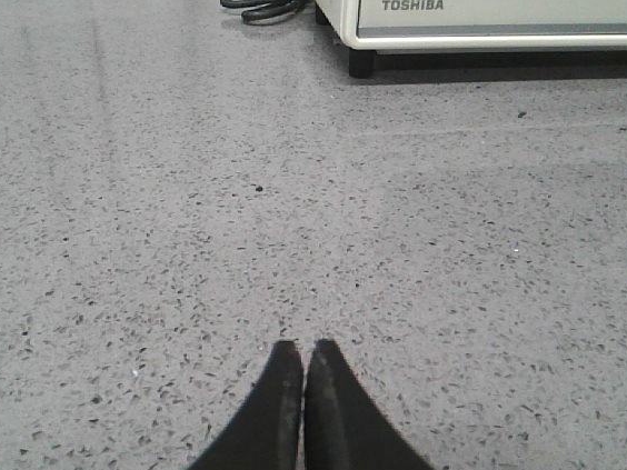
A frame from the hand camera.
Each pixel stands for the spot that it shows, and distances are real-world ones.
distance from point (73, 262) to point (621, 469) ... 19.4 cm
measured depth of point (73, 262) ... 21.3 cm
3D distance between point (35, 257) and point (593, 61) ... 41.5 cm
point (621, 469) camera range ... 15.1 cm
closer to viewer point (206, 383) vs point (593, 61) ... Point (206, 383)
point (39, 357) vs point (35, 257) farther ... Point (35, 257)
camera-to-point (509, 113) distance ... 34.2 cm
